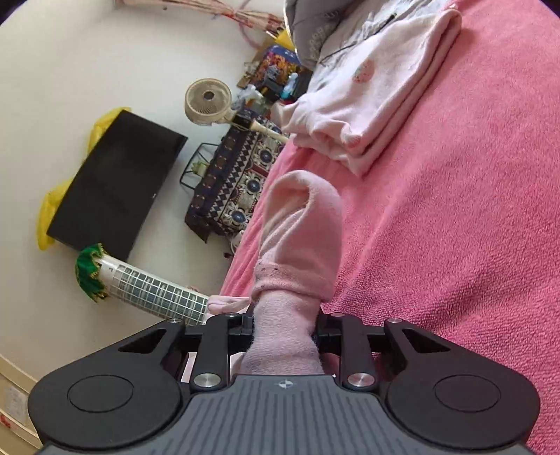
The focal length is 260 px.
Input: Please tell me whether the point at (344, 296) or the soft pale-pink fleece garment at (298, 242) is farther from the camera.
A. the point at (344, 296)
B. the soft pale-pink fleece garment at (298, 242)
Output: A
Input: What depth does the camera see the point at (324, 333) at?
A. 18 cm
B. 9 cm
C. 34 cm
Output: B
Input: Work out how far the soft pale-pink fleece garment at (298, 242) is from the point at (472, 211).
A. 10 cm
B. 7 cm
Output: A
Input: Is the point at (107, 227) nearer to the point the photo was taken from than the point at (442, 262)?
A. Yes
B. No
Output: B
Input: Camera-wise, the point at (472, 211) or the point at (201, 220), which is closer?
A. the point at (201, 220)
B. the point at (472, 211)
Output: B
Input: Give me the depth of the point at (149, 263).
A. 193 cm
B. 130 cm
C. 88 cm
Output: B
